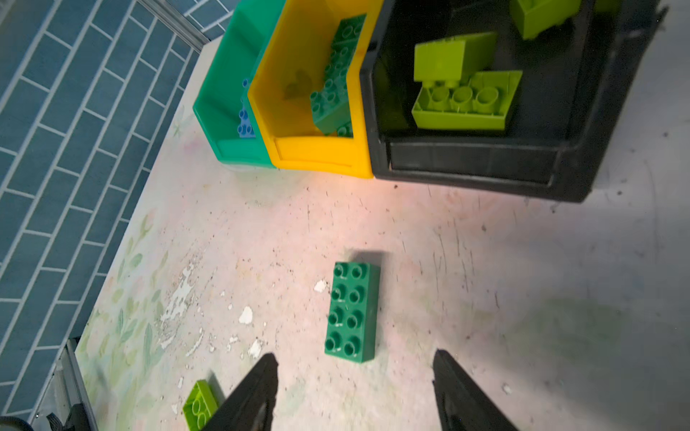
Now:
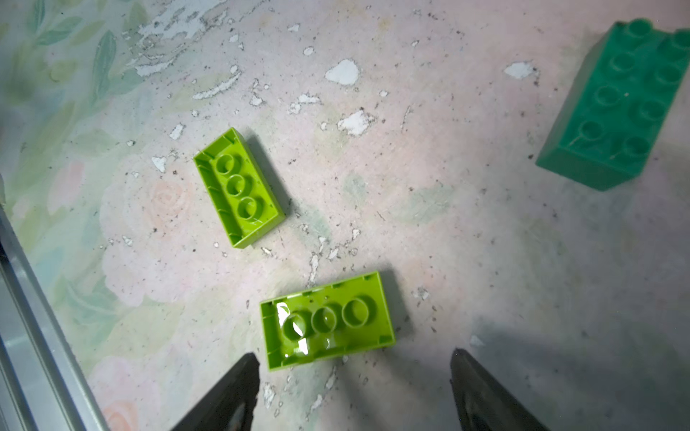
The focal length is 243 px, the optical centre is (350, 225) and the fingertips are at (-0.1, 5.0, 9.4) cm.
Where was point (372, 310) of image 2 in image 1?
out of view
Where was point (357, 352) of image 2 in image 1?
out of view
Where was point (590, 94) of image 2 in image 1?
[332, 313]
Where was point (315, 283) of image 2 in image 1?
out of view
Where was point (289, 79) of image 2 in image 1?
[224, 328]
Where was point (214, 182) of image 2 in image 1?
[193, 420]
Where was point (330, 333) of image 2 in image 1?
out of view
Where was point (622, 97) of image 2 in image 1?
[345, 310]
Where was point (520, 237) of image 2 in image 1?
[341, 408]
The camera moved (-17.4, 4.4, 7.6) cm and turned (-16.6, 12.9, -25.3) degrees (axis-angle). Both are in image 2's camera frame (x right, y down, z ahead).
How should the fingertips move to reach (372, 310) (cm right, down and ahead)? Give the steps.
Match in image 1: out of view, so can't triangulate
Depth by eye ≈ 11.9 cm
Right of the camera ≈ 1.0 cm
Down from the camera ≈ 3.9 cm
Offset = (right, down, depth) - fingertips = (1.0, 3.9, 11.9) - (-0.1, 5.0, 9.4) = (1.1, -1.1, 2.5) cm
Between the fingers? no
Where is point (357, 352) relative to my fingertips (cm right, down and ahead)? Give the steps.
Match in image 1: out of view, so can't triangulate
Depth by eye ≈ 11.3 cm
Right of the camera ≈ 0.3 cm
Down from the camera ≈ 5.5 cm
Offset = (right, down, depth) - fingertips = (0.3, 5.5, 11.3) - (-0.1, 5.0, 9.4) = (0.4, 0.5, 1.9) cm
Between the fingers? maybe
